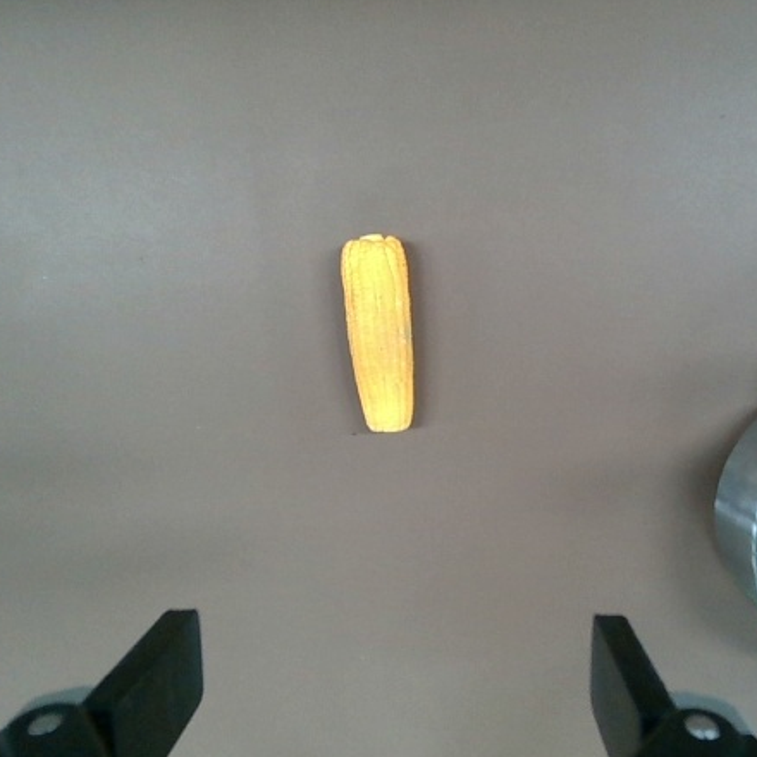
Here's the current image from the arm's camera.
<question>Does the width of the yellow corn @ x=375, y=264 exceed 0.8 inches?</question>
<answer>Yes.</answer>
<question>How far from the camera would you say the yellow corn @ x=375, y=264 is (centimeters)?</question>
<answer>Its depth is about 49.7 centimeters.</answer>
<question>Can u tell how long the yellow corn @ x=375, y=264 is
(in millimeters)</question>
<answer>It's about 154 millimeters long.</answer>
